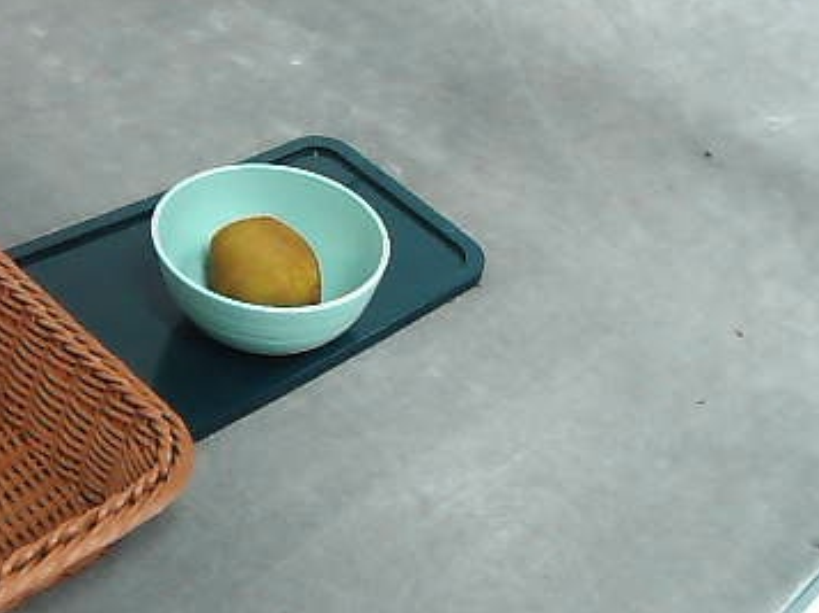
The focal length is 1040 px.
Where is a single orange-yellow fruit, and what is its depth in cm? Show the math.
Pixel: (267, 258)
Endpoints: (207, 261), (317, 261)
Size in pixels = 317 - 207 = 110 px
Actual size: about 5.8 cm
Distance from the camera = focal length * actual size / size in pixels = 1040 * 5.8 / 110 = 54.8 cm
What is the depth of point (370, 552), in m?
0.48
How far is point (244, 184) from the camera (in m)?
0.57
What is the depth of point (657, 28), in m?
0.89
